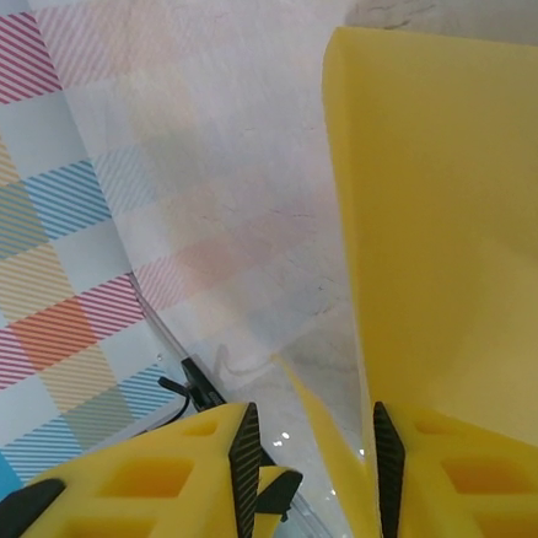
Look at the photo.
[request] to reach the yellow paper sheet at (522, 184) do the jaws go right?
[reply] yes
[request] Give me the range from the camera to the yellow paper sheet at (522, 184). A rough figure will do.
[reply] 4 inches
